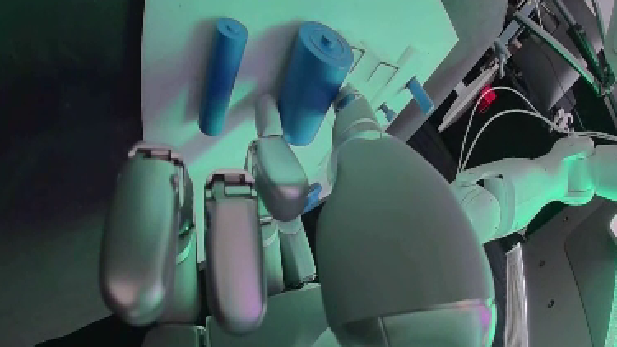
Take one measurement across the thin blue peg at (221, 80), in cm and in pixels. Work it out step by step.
True span: about 4.8 cm
Endpoints: (211, 135), (233, 19)
Apparent span = sqrt((233 - 211)^2 + (135 - 19)^2) = 118 px
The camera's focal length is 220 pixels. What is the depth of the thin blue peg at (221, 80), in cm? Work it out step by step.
Distance = focal length * true span / apparent span = 220 * 4.8 / 118 = 8.9 cm
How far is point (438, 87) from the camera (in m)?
0.463
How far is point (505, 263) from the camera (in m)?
2.096
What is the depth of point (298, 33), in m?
0.109
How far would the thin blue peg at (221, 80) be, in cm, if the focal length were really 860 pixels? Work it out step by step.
Distance = focal length * true span / apparent span = 860 * 4.8 / 118 = 35.0 cm
